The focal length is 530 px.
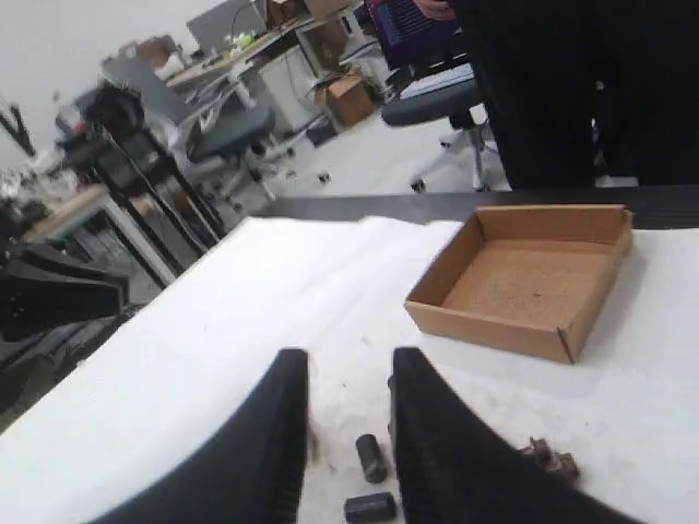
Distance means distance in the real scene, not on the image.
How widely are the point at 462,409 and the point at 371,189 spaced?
8.077ft

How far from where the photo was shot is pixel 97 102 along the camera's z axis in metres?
2.01

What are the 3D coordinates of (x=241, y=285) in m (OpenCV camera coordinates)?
(-0.159, 0.071, 0.781)

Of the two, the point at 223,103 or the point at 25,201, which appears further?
the point at 223,103

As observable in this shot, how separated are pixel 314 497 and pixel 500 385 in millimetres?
173

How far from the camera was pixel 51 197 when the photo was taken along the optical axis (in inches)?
75.31

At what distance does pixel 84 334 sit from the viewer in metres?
2.60

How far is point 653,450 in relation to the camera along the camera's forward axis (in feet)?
1.12

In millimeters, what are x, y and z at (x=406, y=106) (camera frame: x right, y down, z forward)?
(212, -494, 2032)

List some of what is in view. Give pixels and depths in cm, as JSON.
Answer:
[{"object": "box", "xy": [480, 328], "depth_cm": 45.9}]

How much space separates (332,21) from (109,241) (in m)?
1.99

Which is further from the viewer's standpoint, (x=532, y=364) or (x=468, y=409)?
(x=532, y=364)

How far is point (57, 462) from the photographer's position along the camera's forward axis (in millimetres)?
629

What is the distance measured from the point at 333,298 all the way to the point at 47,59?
3.64 meters

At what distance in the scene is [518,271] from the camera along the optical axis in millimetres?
527

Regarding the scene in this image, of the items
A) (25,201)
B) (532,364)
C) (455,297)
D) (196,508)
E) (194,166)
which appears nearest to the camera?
(196,508)

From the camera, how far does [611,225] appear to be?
19.53 inches

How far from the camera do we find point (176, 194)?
8.560ft
